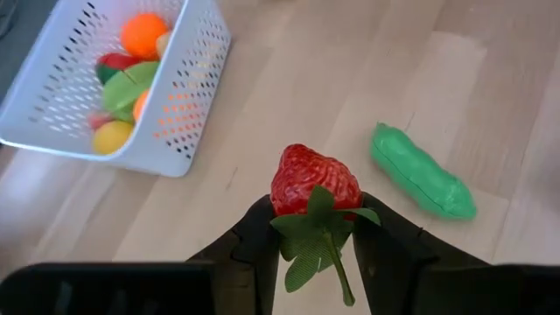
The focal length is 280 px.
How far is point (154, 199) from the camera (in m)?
0.271
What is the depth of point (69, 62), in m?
0.278
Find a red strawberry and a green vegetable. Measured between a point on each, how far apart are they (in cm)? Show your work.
Red strawberry: at (308, 170), depth: about 8.8 cm
Green vegetable: at (438, 191), depth: about 19.1 cm
Difference in the image plane: about 9.9 cm
Depth difference = 19.1 - 8.8 = 10.3 cm
Total distance = sqrt(difference in the image plane^2 + depth difference^2) = sqrt(9.9^2 + 10.3^2) = 14.3 cm
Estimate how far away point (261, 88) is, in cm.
28.4
